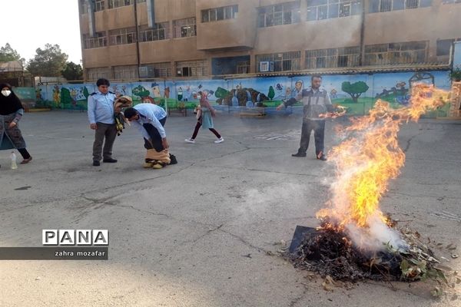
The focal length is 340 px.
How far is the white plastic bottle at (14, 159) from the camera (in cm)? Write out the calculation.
Edge pixels: (12, 151), (14, 169)
Physical span ≈ 34.8 cm
Apparent span = √((14 − 12)² + (169 − 151)²) = 18 px
Depth = focal length × physical span ÷ apparent span = 340 × 34.8 ÷ 18 = 657.3 cm
